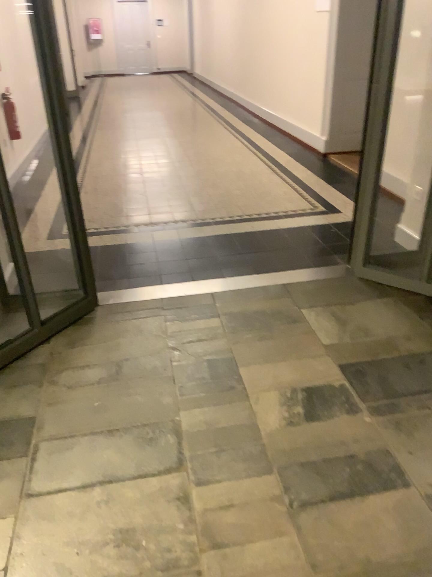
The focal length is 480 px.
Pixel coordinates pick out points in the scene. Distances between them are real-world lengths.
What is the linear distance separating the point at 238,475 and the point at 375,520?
471 mm

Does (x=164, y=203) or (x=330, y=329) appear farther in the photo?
(x=164, y=203)

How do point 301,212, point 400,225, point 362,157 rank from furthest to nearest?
point 301,212 > point 400,225 > point 362,157

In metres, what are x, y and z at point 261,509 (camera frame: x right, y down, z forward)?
(0.15, 0.75, 1.58)

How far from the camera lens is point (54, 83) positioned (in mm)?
2170

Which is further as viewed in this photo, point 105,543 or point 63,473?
point 63,473

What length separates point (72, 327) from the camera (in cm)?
259

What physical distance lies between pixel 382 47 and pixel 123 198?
2709mm

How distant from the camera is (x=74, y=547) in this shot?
1.48m

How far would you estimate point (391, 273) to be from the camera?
118 inches

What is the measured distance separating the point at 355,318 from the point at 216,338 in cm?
77

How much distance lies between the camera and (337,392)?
81.9 inches

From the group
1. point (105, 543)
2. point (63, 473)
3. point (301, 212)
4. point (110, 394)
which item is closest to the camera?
point (105, 543)

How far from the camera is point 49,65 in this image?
213 cm

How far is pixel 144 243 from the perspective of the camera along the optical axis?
3.56 meters

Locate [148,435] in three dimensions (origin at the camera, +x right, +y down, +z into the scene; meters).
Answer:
(-0.26, 0.60, 1.88)

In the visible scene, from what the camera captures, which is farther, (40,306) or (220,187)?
(220,187)

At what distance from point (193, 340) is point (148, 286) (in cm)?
64

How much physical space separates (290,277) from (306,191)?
6.12 feet

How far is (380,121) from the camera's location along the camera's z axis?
2.62 meters

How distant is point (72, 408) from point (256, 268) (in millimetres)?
1573

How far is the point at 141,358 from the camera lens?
234 cm

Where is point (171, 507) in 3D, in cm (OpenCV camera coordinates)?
(-15, 76, 160)
